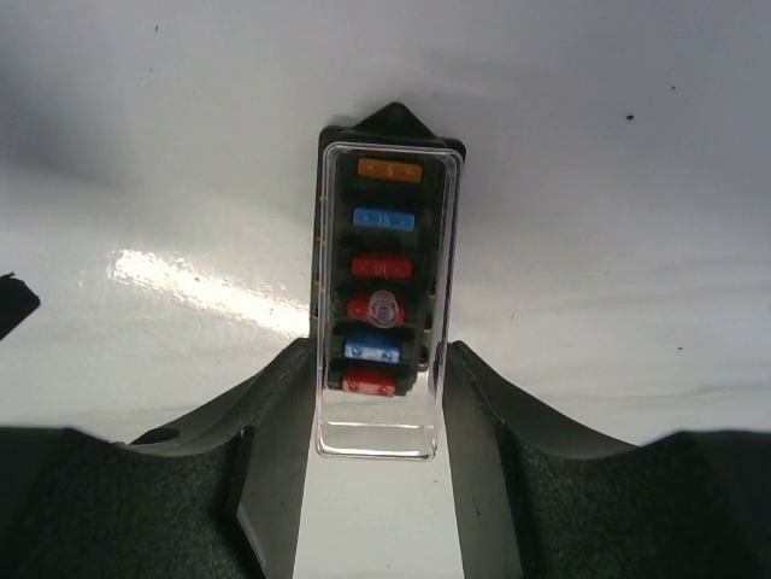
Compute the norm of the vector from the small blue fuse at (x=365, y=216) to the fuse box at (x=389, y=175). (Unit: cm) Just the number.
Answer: 1.4
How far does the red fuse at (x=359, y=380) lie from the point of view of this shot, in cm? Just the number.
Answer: 15.8
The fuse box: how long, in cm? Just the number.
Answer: 12.4
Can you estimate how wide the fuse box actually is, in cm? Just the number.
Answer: 4.6
